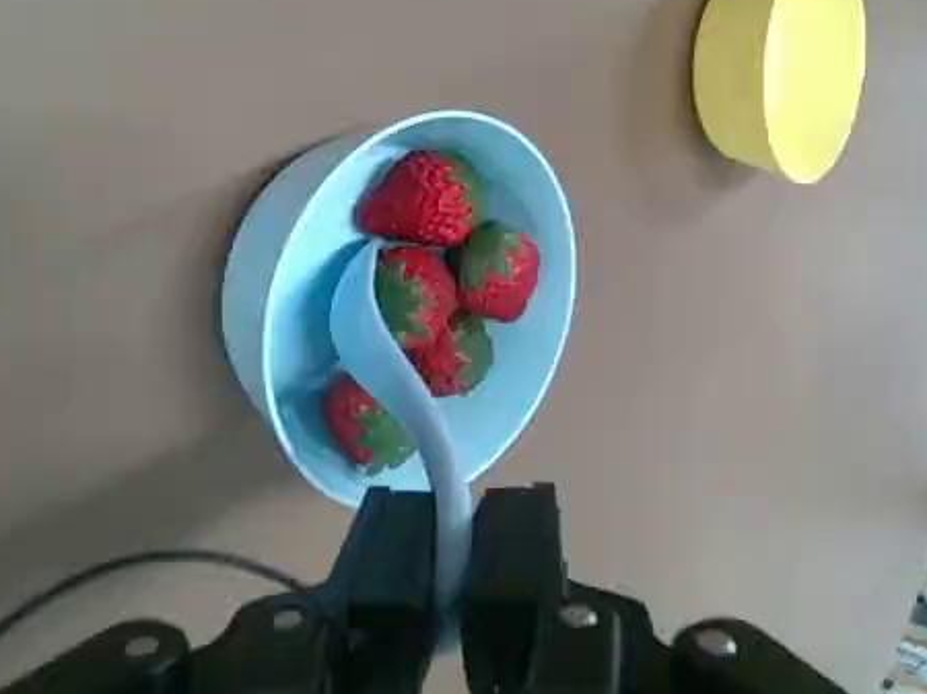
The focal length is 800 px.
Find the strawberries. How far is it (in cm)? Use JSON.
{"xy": [425, 198], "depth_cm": 24.0}
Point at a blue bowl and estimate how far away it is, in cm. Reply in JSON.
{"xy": [268, 311], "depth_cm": 19.2}
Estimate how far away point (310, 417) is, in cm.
24.9
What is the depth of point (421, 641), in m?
0.11
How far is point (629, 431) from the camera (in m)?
0.41
